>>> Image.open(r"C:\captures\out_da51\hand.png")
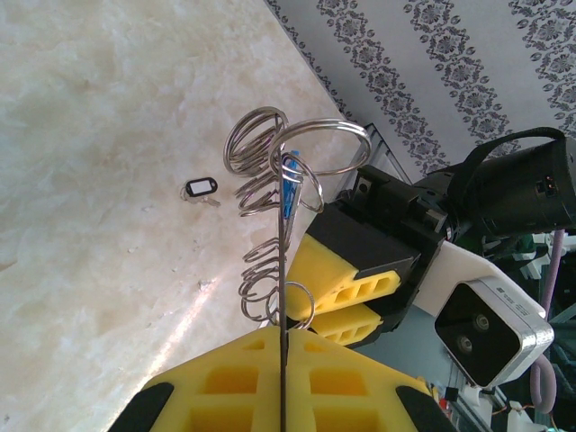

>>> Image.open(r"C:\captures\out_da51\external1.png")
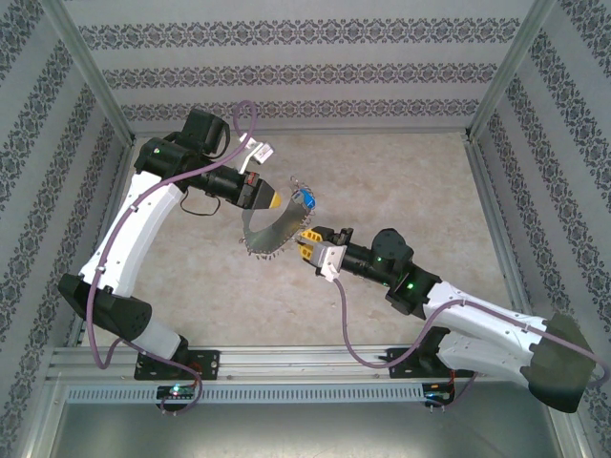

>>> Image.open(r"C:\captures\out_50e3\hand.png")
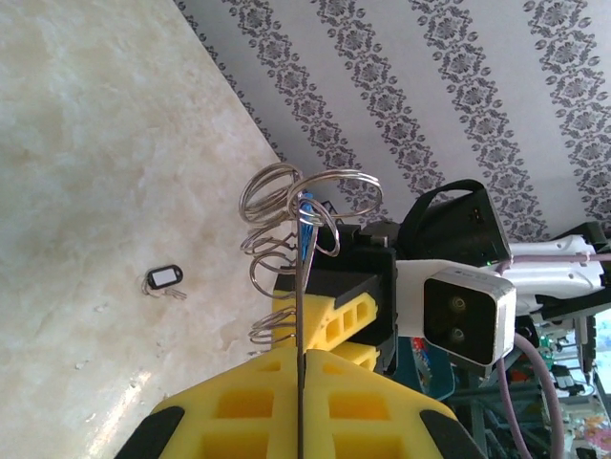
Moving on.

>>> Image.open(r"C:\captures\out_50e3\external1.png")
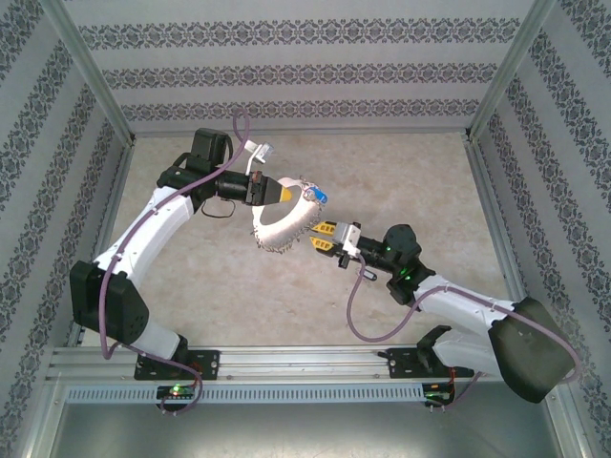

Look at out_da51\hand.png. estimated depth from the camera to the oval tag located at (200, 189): 46.4 cm
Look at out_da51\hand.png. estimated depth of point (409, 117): 73.9 cm
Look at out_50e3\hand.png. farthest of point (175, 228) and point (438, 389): point (438, 389)
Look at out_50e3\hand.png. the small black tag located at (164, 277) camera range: 41.3 cm
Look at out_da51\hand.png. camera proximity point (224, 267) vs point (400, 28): point (224, 267)
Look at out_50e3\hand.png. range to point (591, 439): 267.1 cm
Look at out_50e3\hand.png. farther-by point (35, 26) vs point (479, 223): 12.2 cm
